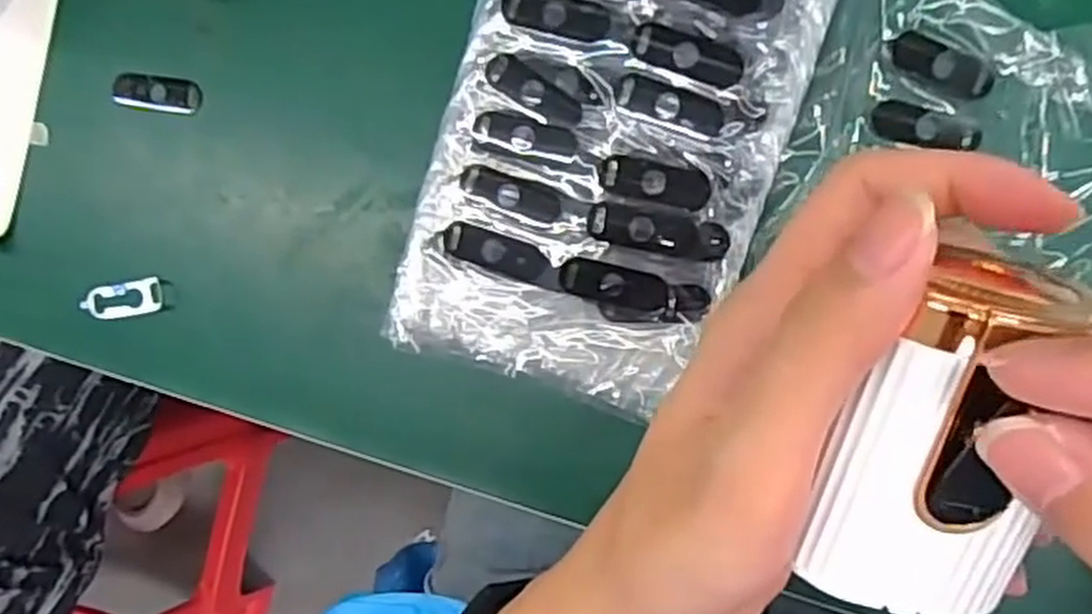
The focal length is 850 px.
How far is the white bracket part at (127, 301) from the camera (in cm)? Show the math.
Opposite edges: (78, 307), (163, 290)
True size ~ 3.9 cm
Size in pixels = sqrt((163 - 78)**2 + (307 - 290)**2) = 87 px
Distance from the camera = focal length * true size / size in pixels = 850 * 3.9 / 87 = 38.1 cm
